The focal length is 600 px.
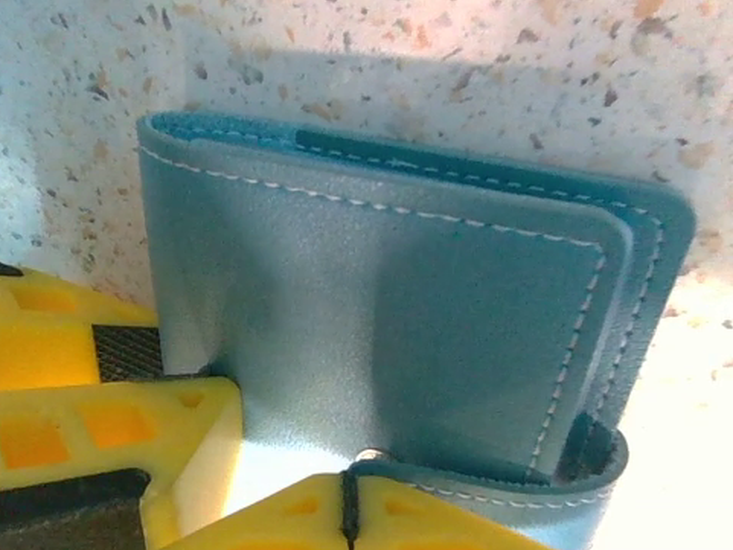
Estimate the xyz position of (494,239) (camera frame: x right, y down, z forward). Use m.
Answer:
(0.016, -0.004, 0.077)

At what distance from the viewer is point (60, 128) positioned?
0.107 m

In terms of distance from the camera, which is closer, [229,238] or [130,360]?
[229,238]

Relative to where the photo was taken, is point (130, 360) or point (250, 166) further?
point (130, 360)

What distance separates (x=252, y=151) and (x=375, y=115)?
2.0cm

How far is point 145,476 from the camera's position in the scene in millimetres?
74

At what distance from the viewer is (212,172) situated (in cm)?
8.5

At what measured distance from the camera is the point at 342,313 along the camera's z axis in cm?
9.0

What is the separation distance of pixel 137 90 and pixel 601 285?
79mm

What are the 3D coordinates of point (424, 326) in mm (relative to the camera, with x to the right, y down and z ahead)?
(8, 7, 86)

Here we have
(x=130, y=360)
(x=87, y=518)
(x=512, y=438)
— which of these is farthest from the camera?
(x=130, y=360)

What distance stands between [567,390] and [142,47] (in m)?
0.084

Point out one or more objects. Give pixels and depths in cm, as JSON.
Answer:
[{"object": "wallet", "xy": [374, 311], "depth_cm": 8.8}, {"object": "darker teal strip", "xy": [464, 168], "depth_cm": 8.7}]

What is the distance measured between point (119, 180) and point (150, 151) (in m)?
0.025

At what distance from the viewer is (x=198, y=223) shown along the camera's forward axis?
9.1cm

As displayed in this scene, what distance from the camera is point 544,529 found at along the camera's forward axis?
0.094 meters

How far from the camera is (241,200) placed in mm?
86

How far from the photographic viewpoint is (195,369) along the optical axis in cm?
10.7
